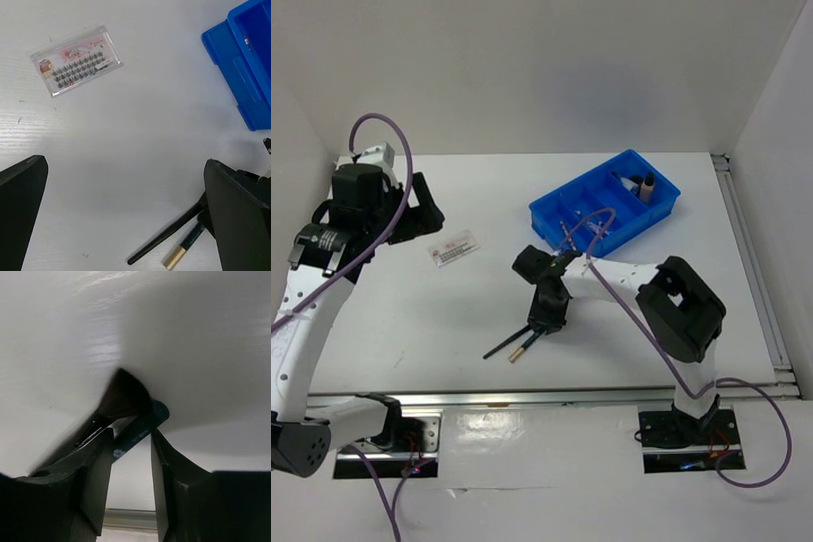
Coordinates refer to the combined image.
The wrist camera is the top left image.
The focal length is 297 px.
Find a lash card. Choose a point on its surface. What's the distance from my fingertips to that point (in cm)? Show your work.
Where the fingertips would meet: at (123, 163), depth ≈ 14.9 cm
Lash card: at (77, 60), depth ≈ 42.7 cm
Ahead = object depth − fingertip depth = 42.7 − 14.9 = 27.8 cm
Right of the fingertips ≈ -7.8 cm
Down from the fingertips ≈ -11.8 cm
Total distance = √(ahead² + right² + down²) = √(27.8² + (-7.8)² + (-11.8)²) = 31.2 cm
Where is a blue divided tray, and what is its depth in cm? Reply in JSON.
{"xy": [237, 60], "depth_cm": 43.8}
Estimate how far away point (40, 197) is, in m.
0.146
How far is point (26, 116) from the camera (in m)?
0.403
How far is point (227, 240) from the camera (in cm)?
11.4
